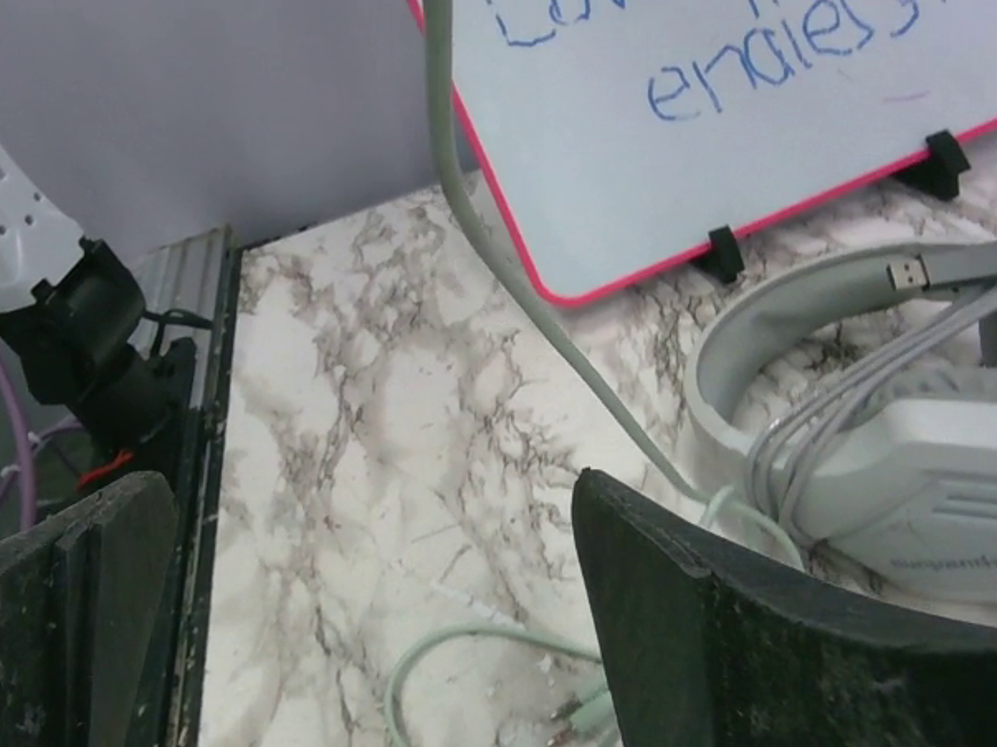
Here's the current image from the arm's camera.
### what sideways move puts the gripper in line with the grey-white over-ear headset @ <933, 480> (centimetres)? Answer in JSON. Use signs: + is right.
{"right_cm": 19.5}

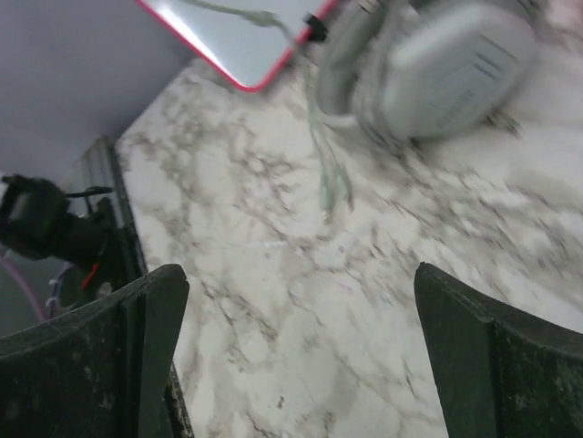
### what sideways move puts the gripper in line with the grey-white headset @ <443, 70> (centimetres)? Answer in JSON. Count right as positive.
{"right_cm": 9.6}

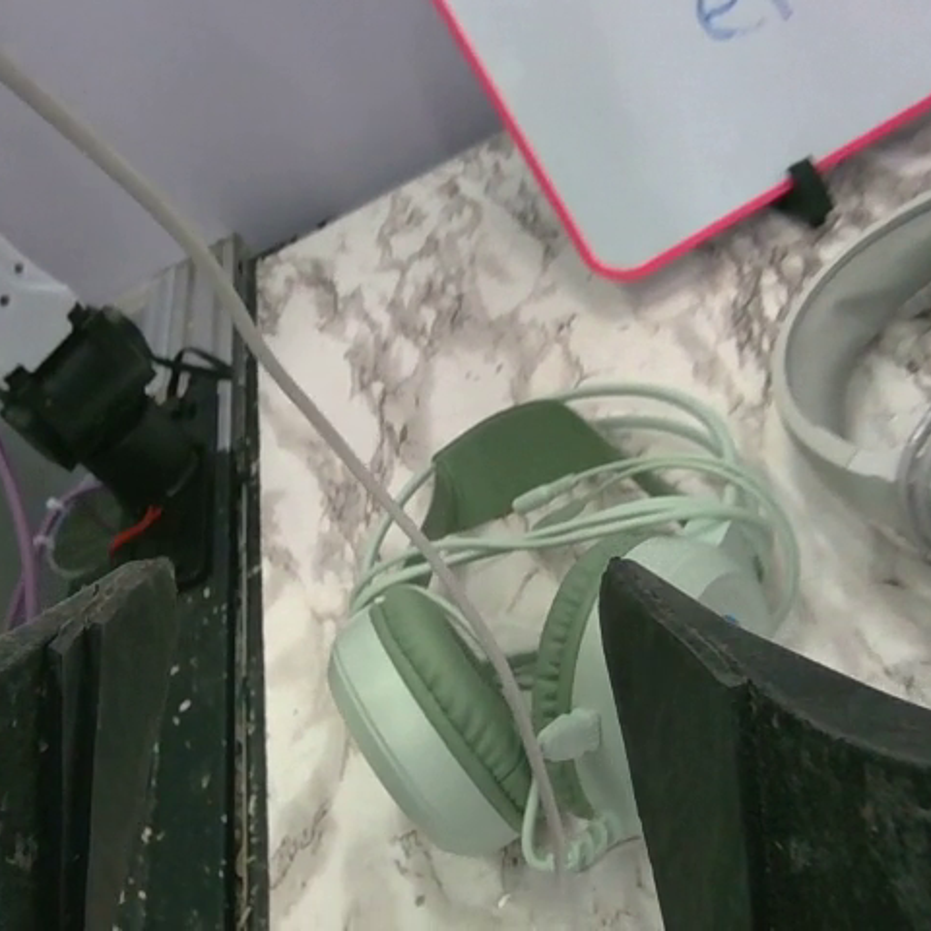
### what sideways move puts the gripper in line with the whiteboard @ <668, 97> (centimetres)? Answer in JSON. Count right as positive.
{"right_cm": 14.5}

